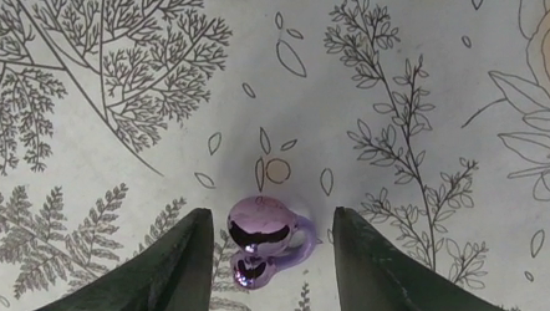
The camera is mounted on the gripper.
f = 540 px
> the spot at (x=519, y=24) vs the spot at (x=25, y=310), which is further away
The spot at (x=25, y=310).
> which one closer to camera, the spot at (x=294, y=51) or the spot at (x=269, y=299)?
The spot at (x=294, y=51).
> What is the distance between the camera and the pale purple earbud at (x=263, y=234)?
0.155 m.
